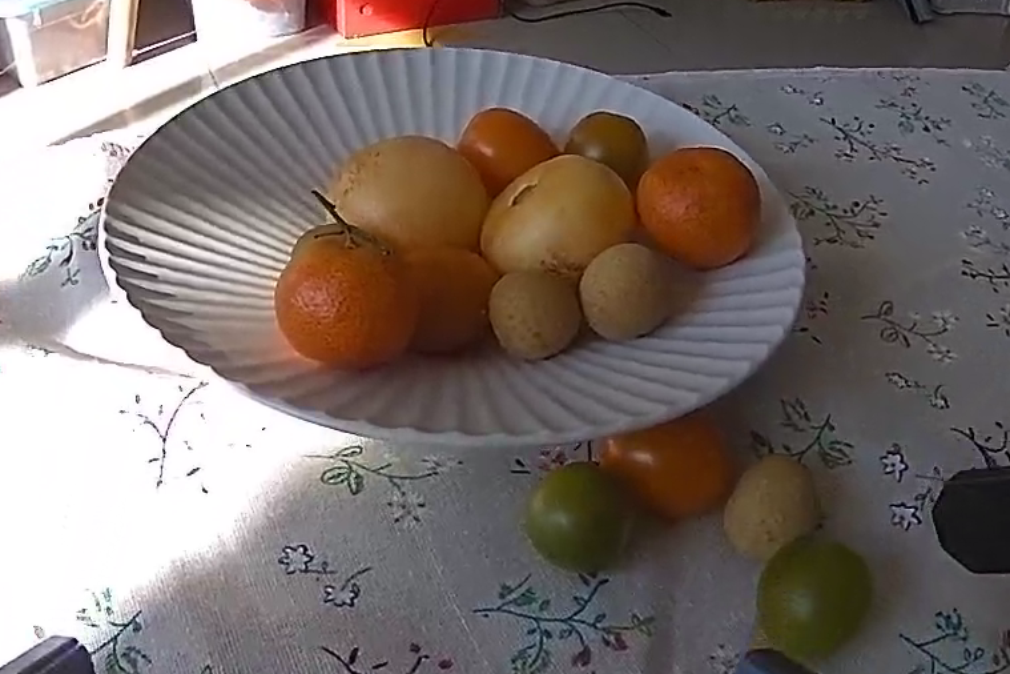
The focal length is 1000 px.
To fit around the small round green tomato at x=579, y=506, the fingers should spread 1.0 inches.
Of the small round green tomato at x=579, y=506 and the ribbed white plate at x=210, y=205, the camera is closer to the small round green tomato.
